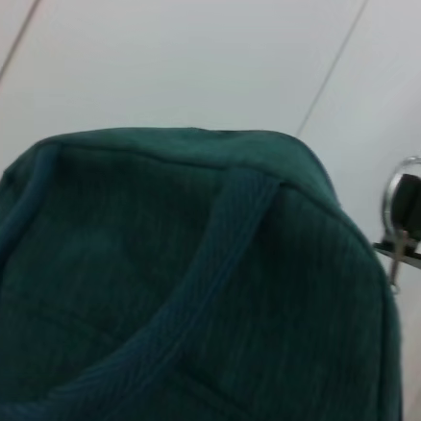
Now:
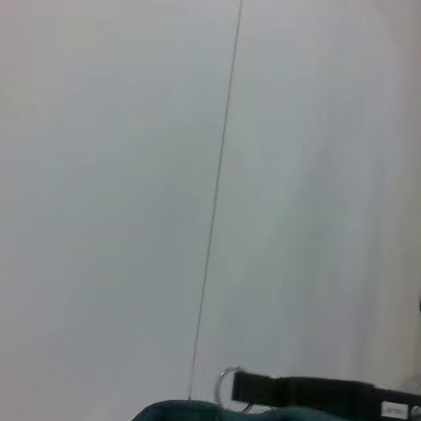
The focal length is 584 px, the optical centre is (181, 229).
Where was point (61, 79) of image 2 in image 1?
out of view
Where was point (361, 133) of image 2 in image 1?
out of view
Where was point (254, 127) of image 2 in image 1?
[396, 14]
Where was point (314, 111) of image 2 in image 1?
out of view
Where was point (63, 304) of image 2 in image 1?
[146, 113]
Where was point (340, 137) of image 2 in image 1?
out of view
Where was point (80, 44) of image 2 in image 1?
out of view
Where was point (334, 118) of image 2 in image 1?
out of view
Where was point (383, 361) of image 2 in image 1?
[419, 319]
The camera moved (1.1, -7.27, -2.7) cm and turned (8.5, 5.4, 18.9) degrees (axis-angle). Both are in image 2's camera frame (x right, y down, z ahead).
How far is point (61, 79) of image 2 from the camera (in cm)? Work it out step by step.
Same point in image 1: out of view, so can't triangulate
Depth ≈ 52.9 cm
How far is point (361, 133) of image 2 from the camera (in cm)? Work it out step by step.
Same point in image 1: out of view, so can't triangulate
Depth ≈ 114.8 cm
